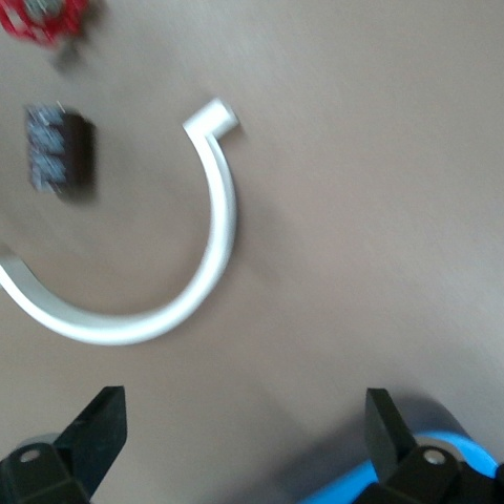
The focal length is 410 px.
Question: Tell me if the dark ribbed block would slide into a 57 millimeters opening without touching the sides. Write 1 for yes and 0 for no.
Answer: 1

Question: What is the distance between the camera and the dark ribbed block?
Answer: around 230 millimeters

